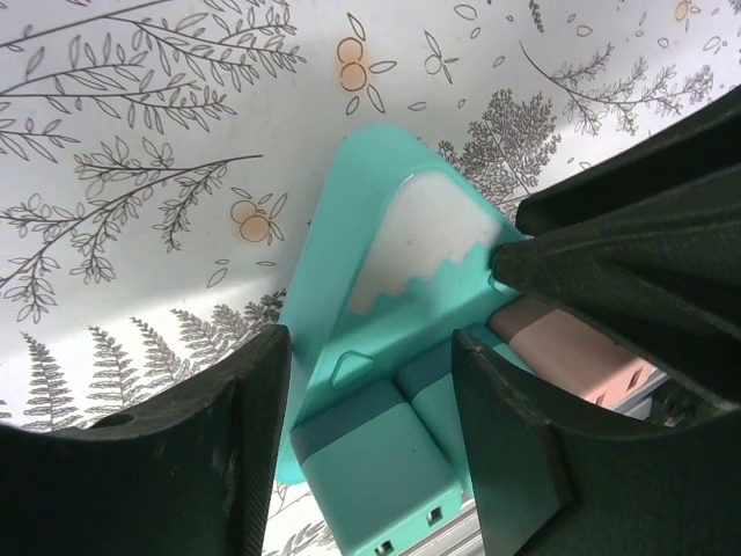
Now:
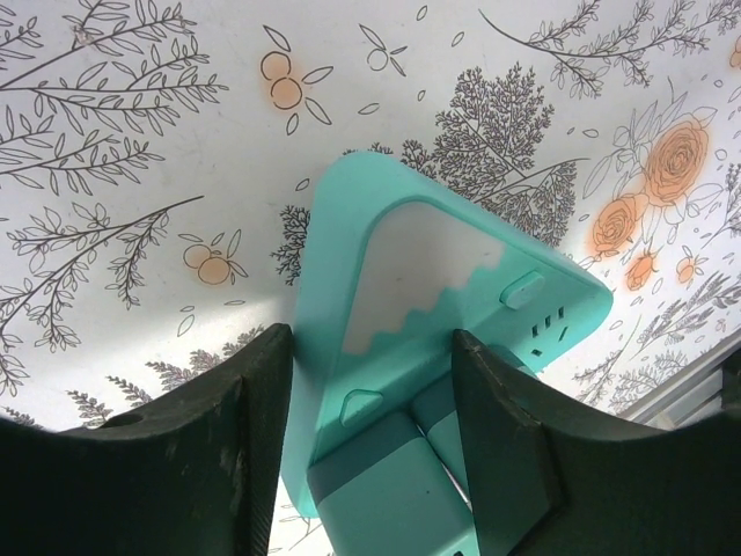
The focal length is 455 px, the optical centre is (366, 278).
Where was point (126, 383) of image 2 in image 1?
[147, 328]
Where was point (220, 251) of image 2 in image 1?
[265, 211]
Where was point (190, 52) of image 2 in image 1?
[281, 22]
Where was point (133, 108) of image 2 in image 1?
[220, 60]
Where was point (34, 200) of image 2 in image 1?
[108, 128]
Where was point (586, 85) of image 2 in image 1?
[588, 123]
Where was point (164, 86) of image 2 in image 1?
[252, 47]
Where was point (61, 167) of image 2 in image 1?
[142, 101]
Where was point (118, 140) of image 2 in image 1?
[200, 87]
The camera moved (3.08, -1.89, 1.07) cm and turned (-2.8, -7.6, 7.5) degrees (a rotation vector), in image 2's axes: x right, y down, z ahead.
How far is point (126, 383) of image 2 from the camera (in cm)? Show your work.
Same point in image 1: (147, 328)
Lens distortion: small
Corrected for the turn = (147, 328) rotated by (2.8, 7.6, -7.5) degrees = (224, 326)
Shift in x = 224 - 126 = 98 px
Pixels from centre = 224 - 366 = -142 px
Depth = (focal length × move right - pixels from centre × move ahead) / shift = (455 × 3.08 - (-142) × 1.07) / 98 = (1401.4 - (-151.94)) / 98 = 1553.34 / 98 = 15.9 cm
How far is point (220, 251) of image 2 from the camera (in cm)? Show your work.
Same point in image 1: (265, 211)
Lens distortion: small
Corrected for the turn = (265, 211) rotated by (2.8, 7.6, -7.5) degrees = (317, 200)
Shift in x = 317 - 220 = 97 px
Pixels from centre = 317 - 366 = -49 px
Depth = (focal length × move right - pixels from centre × move ahead) / shift = (455 × 3.08 - (-49) × 1.07) / 97 = (1401.4 - (-52.43)) / 97 = 1453.83 / 97 = 15.0 cm
